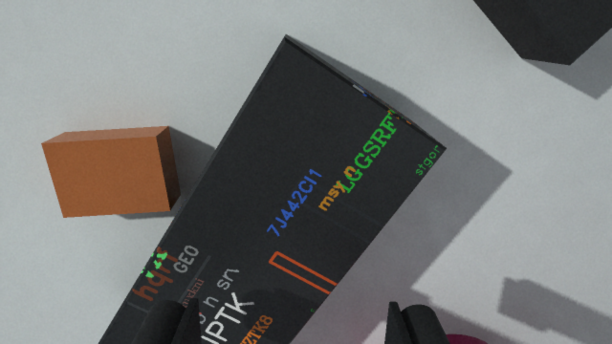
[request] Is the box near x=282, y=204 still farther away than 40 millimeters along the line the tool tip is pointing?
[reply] no
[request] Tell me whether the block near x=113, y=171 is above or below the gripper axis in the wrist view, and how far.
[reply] 29 millimeters up
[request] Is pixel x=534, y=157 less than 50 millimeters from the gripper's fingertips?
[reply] no
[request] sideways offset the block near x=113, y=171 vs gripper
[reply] 56 millimeters to the left
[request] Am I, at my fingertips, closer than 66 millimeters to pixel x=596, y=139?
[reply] no
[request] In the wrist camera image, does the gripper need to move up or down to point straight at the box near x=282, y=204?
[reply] up
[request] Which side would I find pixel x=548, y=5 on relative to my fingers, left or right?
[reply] right
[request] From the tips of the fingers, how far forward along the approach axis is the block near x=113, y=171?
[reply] 36 millimeters
